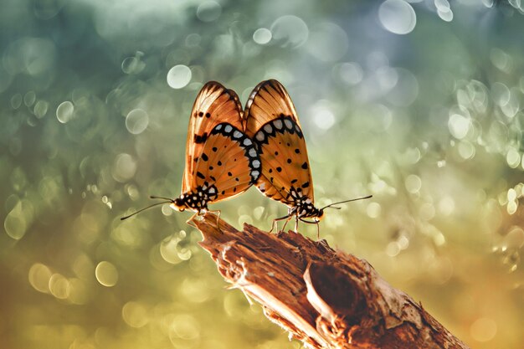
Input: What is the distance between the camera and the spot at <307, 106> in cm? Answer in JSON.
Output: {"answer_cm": 18.6}
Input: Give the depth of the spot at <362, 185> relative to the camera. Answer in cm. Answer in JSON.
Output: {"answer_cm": 18.6}
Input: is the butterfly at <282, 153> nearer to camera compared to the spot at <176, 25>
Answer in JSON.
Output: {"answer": true}
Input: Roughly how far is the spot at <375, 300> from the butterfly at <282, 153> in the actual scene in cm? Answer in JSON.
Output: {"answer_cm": 3.5}
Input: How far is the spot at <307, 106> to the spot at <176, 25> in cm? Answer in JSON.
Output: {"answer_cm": 3.7}
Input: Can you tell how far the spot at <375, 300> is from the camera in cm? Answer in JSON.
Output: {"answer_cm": 14.7}
